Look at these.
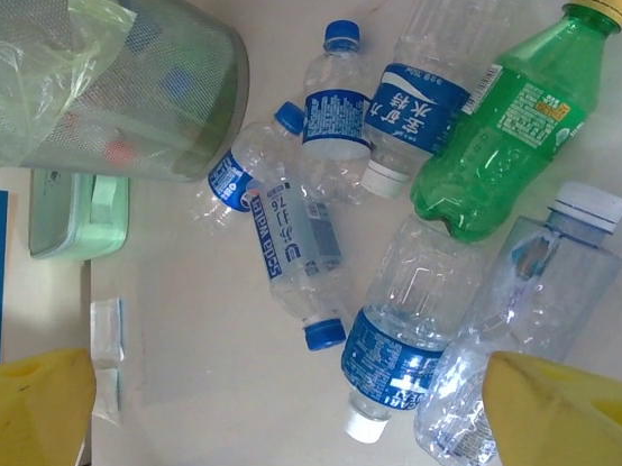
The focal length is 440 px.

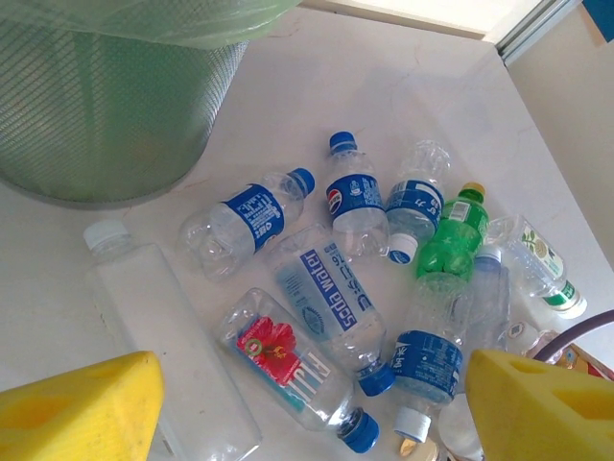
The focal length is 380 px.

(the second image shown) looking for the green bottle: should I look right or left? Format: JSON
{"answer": "right"}
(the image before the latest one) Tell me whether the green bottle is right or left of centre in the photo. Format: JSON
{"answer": "right"}
